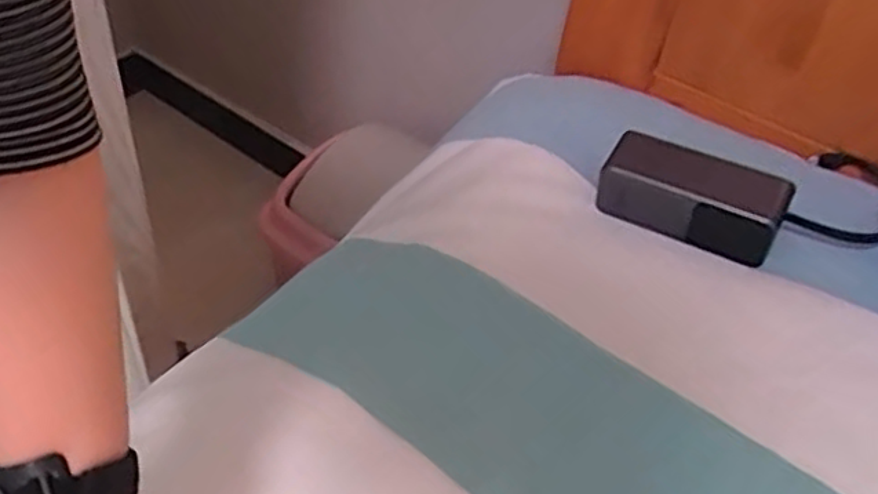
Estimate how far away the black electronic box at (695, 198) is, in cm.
62.9
